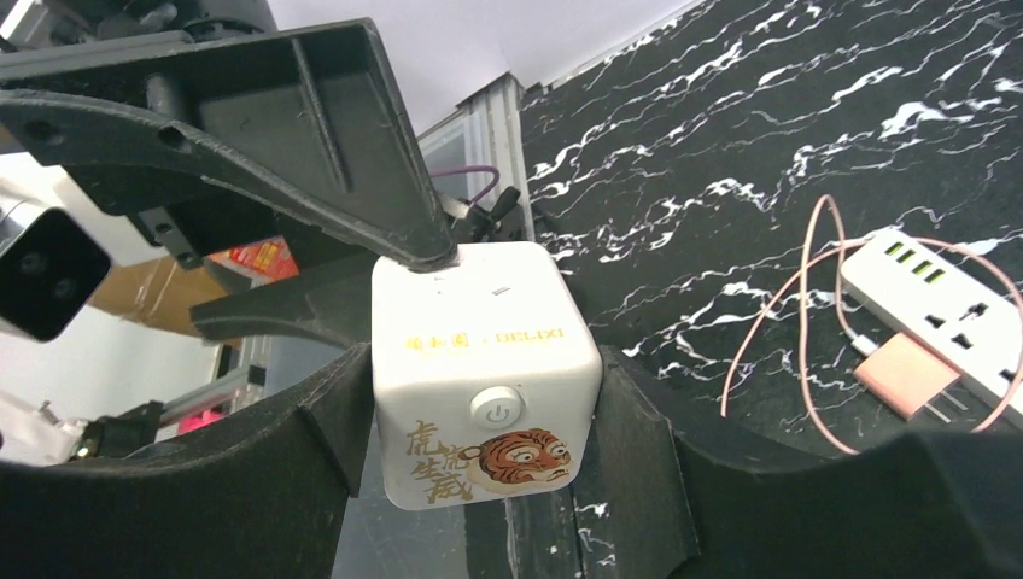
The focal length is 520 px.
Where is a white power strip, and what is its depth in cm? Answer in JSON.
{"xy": [918, 292], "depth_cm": 35.3}
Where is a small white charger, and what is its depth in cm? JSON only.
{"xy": [484, 349], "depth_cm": 12.5}
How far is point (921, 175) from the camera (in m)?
0.405
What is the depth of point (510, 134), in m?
0.700
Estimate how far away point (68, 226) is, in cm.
19.4
